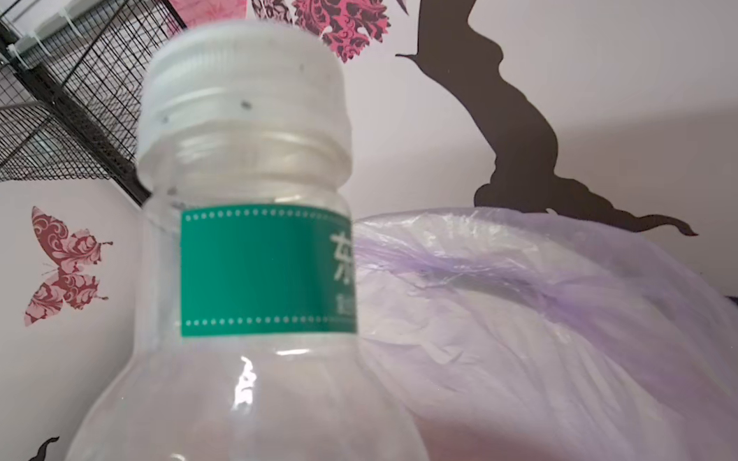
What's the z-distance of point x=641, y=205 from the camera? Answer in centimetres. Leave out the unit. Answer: 48.2
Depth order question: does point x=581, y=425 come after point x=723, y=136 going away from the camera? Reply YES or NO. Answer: NO
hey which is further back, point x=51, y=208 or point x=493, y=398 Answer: point x=51, y=208
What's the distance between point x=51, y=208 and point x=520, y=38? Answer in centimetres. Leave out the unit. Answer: 64.3
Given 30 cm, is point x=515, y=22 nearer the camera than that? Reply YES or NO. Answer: NO
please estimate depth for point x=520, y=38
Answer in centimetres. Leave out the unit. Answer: 40.8
